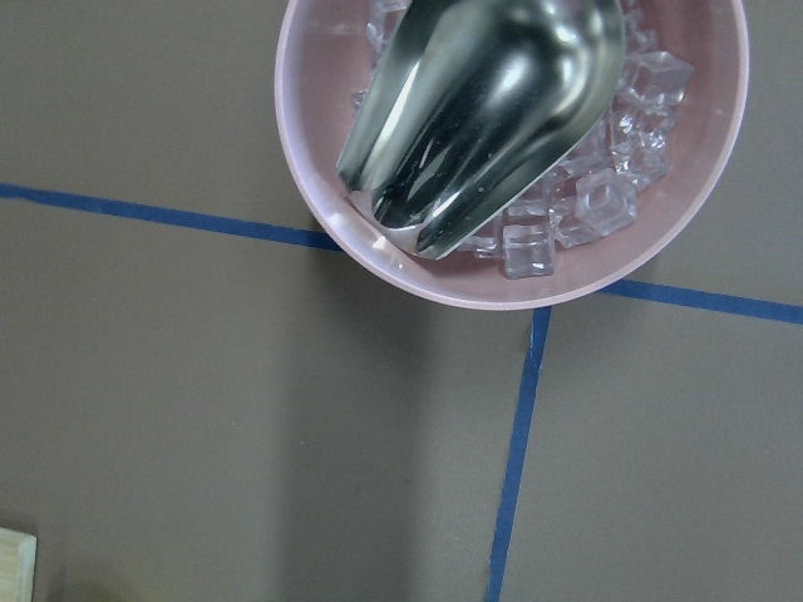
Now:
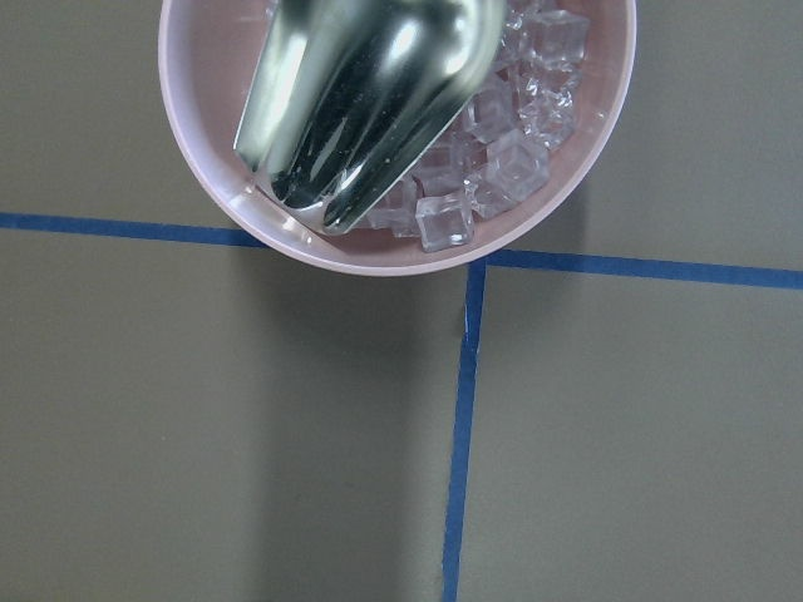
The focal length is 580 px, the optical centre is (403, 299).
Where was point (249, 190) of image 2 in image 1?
[344, 206]
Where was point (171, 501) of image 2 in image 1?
[238, 481]
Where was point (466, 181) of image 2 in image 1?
[551, 210]
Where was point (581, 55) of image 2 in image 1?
[680, 98]
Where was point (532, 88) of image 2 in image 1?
[625, 125]
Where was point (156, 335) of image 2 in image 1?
[232, 326]
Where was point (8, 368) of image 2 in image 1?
[88, 345]
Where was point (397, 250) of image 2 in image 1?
[477, 272]
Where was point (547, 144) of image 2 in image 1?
[635, 182]
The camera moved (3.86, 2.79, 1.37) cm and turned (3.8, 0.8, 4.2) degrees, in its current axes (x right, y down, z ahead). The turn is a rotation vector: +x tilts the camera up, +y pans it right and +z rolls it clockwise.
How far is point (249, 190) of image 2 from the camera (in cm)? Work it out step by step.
In image 1: (344, 206)
Lens distortion: small
With the camera's turn undone = (344, 206) rotated by (-3.8, -0.8, -4.2) degrees = (331, 250)
Shift in x = 331 - 249 = 82 px
Pixels from centre = 331 - 403 = -72 px
Depth = (focal length * move right - pixels from centre * move ahead) / shift = (580 * 3.86 - (-72) * 1.37) / 82 = (2238.8 - (-98.64)) / 82 = 2337.44 / 82 = 28.5 cm
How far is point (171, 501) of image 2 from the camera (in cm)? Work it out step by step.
In image 1: (238, 481)
Lens distortion: small
With the camera's turn undone = (238, 481) rotated by (-3.8, -0.8, -4.2) degrees = (241, 537)
Shift in x = 241 - 171 = 70 px
Pixels from centre = 241 - 403 = -162 px
Depth = (focal length * move right - pixels from centre * move ahead) / shift = (580 * 3.86 - (-162) * 1.37) / 70 = (2238.8 - (-221.94)) / 70 = 2460.74 / 70 = 35.2 cm
